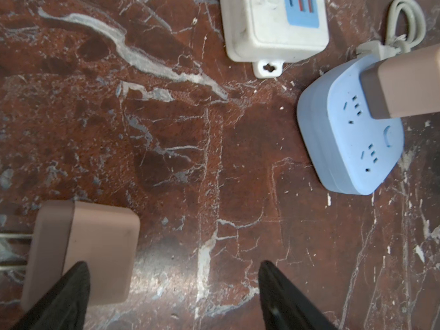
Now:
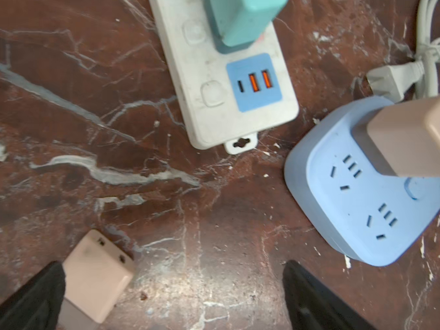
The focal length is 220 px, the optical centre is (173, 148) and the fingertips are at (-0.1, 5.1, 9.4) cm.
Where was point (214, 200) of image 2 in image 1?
[238, 118]
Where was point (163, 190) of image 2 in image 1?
[193, 94]
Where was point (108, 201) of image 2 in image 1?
[133, 88]
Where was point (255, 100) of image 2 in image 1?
[300, 18]
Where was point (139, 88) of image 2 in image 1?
out of view
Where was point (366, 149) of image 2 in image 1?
[368, 93]
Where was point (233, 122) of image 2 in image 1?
[282, 30]
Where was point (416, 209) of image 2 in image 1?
[388, 154]
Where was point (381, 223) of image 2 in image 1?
[368, 159]
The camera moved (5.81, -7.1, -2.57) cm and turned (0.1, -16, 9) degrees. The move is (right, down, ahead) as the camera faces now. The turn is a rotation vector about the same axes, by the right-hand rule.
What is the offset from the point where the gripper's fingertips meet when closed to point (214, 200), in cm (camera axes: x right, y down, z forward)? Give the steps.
Match in image 1: (238, 118)
Lens distortion: small
Corrected for the turn = (238, 118) rotated by (-0.1, 16, -9) degrees = (306, 98)
Disparity in y = 98 - 200 = -102 px
Pixels from centre = 98 - 148 = -50 px
Depth = (focal length * move down - pixels from centre * move ahead) / disparity = (220 * (-7.1) - (-50) * (-2.57)) / (-102) = (-1562 - 128.5) / (-102) = -1690.5 / (-102) = 16.6 cm
Right of the camera: about 3.1 cm
Down from the camera: about 3.6 cm
Offset = (right, down, depth) - fingertips = (3.1, 3.6, 16.6) - (-0.1, 5.1, 9.4) = (3.2, -1.5, 7.2) cm
If I closed now, would that point be between the fingertips? no
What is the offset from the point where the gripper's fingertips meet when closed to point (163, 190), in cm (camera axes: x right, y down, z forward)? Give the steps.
Match in image 1: (193, 94)
Lens distortion: small
Corrected for the turn = (193, 94) rotated by (-0.1, 16, -9) degrees = (248, 83)
Disparity in y = 83 - 190 = -107 px
Pixels from centre = 83 - 148 = -65 px
Depth = (focal length * move down - pixels from centre * move ahead) / disparity = (220 * (-7.1) - (-65) * (-2.57)) / (-107) = (-1562 - 167.05) / (-107) = -1729.05 / (-107) = 16.2 cm
Right of the camera: about -0.8 cm
Down from the camera: about 2.9 cm
Offset = (right, down, depth) - fingertips = (-0.8, 2.9, 16.2) - (-0.1, 5.1, 9.4) = (-0.7, -2.2, 6.8) cm
If I closed now, would that point be between the fingertips? no
